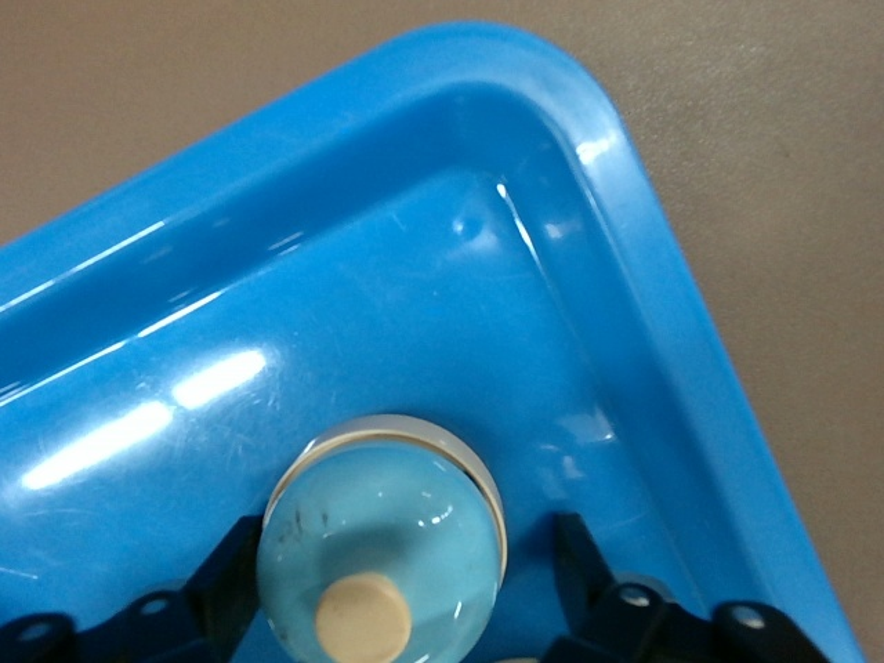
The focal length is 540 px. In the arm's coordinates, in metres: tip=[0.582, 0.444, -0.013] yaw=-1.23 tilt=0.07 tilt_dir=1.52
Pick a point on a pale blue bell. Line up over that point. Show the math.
Pale blue bell: pixel (384, 553)
Going straight down, the gripper lands at: (409, 528)
Error right in the image ≈ 0.000 m
Error up in the image ≈ 0.016 m, ignoring height (the point only appears below the landing spot because of the viewpoint)
Image right, in the arm's axes = (cos(yaw), sin(yaw)) = (cos(-1.23), sin(-1.23)) = (0.334, -0.942)
Image up, in the arm's axes = (-sin(yaw), cos(yaw)) = (0.942, 0.334)
Move = error right * image right + error up * image up = 0.000 * (0.334, -0.942) + 0.016 * (0.942, 0.334) = (0.015, 0.005) m
Goal = tip + move = (0.582, 0.444) + (0.015, 0.005) = (0.597, 0.449) m
Distance to move = sqrt(0.015^2 + 0.005^2) = 0.016 m
Lined up before the move (within 0.02 m)? 0.016 < 0.02, so yes
